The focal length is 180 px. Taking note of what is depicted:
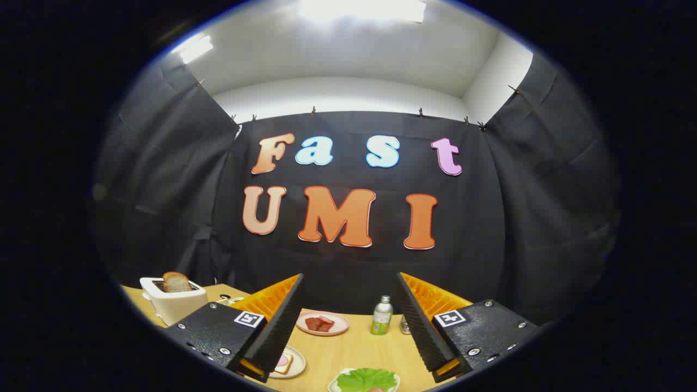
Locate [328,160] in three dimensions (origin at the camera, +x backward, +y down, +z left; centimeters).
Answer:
(-102.5, -29.1, 15.2)

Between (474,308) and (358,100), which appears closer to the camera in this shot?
(474,308)

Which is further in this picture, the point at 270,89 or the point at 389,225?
the point at 270,89

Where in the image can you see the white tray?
(333, 385)

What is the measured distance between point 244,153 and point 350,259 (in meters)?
1.173

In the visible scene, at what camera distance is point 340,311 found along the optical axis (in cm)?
71.8

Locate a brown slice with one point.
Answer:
[176,282]

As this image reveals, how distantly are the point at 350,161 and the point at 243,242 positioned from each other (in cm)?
85.4

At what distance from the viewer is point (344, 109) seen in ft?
5.120

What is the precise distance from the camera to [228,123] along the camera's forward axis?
1.175 m

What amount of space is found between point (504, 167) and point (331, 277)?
1282mm

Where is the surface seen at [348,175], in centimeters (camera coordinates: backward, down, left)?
(-97.3, -17.7, 3.0)

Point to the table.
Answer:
[354, 350]

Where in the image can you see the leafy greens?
(366,379)

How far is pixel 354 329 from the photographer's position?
51.0 cm

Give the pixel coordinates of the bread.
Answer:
(283, 363)

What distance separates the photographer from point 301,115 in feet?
4.098

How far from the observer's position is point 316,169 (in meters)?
1.011

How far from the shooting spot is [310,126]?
1.176 m

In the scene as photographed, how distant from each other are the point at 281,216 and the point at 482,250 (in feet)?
3.690

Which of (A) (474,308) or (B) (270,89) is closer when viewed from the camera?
(A) (474,308)

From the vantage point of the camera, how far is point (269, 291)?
0.340 feet

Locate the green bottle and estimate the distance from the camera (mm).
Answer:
(381, 315), 456 mm
